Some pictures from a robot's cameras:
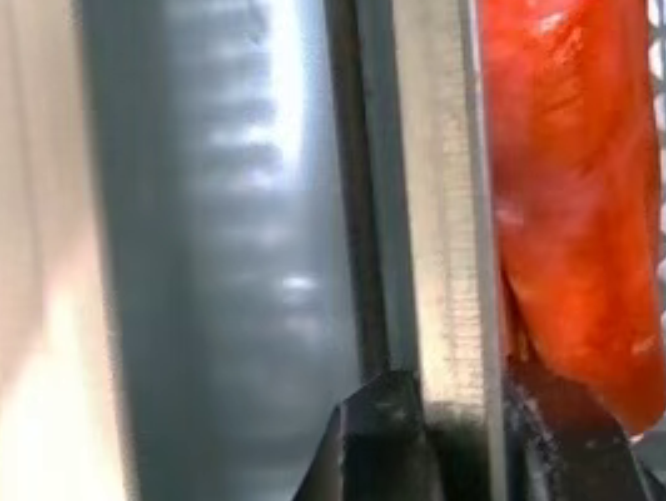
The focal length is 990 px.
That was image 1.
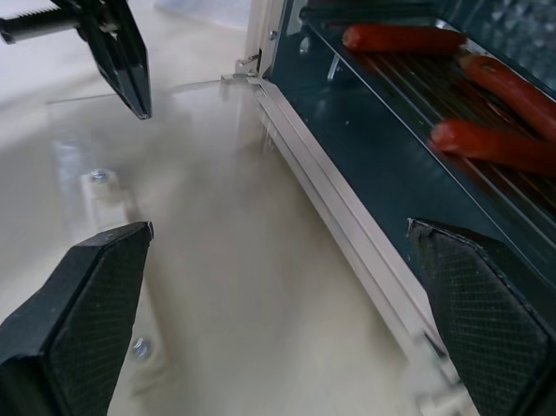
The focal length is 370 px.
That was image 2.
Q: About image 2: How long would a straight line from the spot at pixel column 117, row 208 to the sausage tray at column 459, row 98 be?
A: 231 mm
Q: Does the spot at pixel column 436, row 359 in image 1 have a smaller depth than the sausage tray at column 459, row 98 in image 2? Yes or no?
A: Yes
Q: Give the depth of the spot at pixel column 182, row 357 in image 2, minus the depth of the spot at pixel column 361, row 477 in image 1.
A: 121 mm
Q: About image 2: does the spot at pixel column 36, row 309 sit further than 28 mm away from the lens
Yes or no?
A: Yes
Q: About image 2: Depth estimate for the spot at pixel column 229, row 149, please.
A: 303 mm
